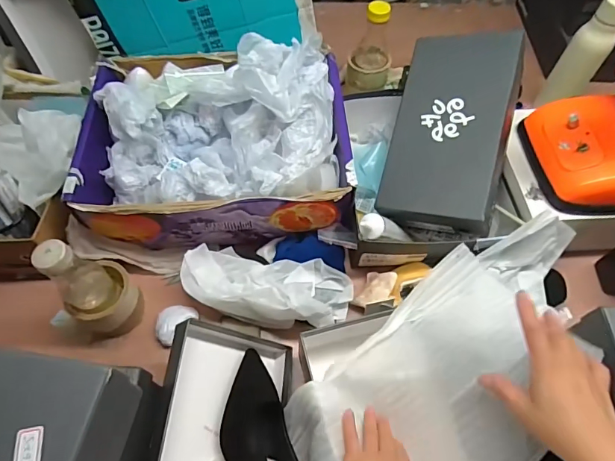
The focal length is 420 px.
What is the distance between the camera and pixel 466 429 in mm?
481

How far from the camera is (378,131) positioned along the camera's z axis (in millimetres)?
783

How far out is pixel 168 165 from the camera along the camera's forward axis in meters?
0.679

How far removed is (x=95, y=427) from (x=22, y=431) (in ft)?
0.158

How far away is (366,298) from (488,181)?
9.42 inches

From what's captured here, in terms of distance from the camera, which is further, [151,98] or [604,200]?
[151,98]

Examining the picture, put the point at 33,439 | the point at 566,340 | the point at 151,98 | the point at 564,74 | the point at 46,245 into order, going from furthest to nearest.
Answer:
1. the point at 564,74
2. the point at 151,98
3. the point at 46,245
4. the point at 566,340
5. the point at 33,439

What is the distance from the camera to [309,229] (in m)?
0.659

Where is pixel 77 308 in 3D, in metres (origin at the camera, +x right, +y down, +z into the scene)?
(-0.313, 0.106, 0.571)

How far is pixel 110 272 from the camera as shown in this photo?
0.577 metres

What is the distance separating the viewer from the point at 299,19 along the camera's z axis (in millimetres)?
697

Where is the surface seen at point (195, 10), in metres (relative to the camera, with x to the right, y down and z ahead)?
(-0.180, -0.354, 0.675)

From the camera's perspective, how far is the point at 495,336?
1.580ft

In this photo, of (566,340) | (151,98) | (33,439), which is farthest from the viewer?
(151,98)

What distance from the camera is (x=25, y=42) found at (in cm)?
72.0

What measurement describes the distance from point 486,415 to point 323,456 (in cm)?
18.7

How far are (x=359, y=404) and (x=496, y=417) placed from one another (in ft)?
0.517

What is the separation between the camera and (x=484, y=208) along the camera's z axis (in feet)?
1.871

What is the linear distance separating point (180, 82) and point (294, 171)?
291 mm

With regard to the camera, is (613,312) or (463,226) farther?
(463,226)

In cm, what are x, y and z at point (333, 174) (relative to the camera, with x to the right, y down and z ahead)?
(3.9, -8.6, 63.8)

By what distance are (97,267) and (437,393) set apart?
1.525 ft

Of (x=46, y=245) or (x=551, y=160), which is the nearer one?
(x=46, y=245)
